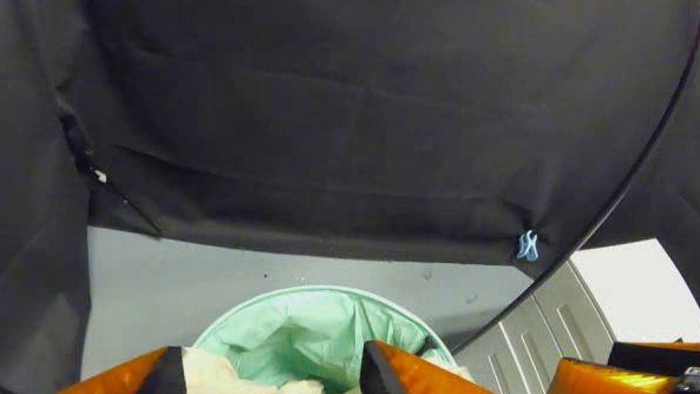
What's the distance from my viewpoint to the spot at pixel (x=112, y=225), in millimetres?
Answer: The spot at pixel (x=112, y=225) sits about 989 millimetres away.
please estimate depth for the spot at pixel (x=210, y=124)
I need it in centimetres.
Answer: About 78.8 centimetres from the camera.
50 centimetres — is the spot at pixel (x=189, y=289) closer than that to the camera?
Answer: no
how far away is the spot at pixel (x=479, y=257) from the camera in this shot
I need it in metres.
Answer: 1.272 metres.
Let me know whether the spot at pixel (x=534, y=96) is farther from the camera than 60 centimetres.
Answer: yes
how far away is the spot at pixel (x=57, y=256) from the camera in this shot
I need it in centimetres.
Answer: About 68.0 centimetres from the camera.
